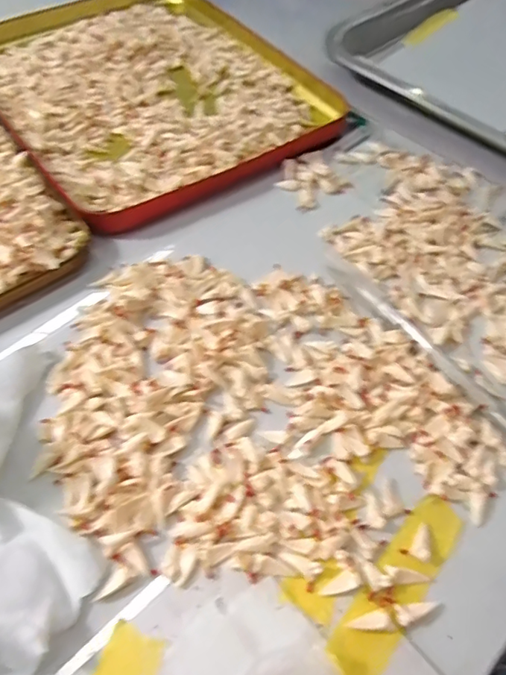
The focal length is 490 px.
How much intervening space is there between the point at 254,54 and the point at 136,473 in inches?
13.37

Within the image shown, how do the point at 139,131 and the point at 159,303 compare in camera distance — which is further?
the point at 139,131

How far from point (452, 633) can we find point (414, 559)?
0.027 meters

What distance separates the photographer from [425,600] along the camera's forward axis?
0.597ft

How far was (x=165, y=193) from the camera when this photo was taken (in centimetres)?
29.8

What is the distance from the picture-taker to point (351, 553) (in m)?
0.187

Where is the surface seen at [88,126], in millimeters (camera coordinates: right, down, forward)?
(-110, -140, 331)

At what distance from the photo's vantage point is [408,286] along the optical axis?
26.4 cm

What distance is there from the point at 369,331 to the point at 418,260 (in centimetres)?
5.8

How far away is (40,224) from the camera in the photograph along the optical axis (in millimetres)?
262

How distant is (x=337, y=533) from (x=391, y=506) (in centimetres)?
2.6

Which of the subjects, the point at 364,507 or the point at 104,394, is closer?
the point at 364,507

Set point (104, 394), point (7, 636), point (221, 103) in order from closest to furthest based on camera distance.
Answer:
1. point (7, 636)
2. point (104, 394)
3. point (221, 103)

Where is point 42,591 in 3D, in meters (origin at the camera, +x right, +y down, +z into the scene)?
(-0.076, 0.091, 0.173)

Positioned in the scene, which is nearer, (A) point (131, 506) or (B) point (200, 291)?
(A) point (131, 506)

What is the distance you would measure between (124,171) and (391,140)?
181 mm

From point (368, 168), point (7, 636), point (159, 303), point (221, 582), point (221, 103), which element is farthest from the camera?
point (221, 103)

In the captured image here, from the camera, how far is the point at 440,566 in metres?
0.189

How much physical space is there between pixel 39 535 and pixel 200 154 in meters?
0.233

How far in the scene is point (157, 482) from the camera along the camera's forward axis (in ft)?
0.650

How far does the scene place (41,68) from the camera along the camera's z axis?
1.191 ft

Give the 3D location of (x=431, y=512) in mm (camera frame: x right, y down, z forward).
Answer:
(73, 71, 199)

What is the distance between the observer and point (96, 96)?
0.346 meters
